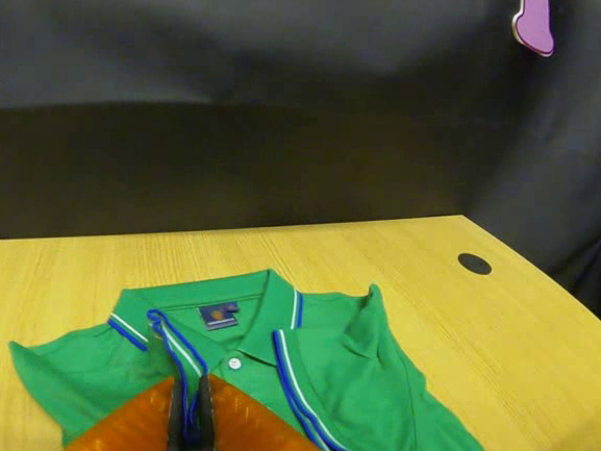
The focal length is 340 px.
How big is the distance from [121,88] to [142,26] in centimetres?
6.6

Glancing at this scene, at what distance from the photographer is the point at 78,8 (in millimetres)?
173

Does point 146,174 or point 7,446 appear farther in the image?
point 146,174

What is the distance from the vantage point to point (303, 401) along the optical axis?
0.20 meters

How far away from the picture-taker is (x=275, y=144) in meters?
0.33

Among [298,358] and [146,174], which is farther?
[146,174]

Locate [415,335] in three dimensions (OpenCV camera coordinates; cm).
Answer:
(12.0, 11.6, 30.0)

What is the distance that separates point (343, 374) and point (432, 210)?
1.286 feet

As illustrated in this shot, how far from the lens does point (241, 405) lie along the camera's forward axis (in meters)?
0.12

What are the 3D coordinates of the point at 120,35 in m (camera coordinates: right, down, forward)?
(-0.131, -0.183, 0.205)

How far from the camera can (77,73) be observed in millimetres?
201

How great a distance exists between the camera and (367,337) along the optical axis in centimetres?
25.9

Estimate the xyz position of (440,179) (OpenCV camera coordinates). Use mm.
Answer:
(226, -78, 492)

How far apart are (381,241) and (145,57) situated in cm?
36.8

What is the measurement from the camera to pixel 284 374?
8.69 inches

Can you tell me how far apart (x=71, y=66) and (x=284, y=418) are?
1.129 feet

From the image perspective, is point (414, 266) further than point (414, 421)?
Yes

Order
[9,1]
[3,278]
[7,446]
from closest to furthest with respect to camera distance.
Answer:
[7,446] < [9,1] < [3,278]

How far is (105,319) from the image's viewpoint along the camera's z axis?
0.735 ft

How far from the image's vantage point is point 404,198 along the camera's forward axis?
0.48m

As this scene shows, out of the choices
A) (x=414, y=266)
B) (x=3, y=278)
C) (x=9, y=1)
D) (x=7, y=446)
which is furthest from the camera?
(x=414, y=266)

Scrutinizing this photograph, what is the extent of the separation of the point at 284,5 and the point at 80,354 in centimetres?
38.7

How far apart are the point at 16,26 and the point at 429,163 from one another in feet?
1.69
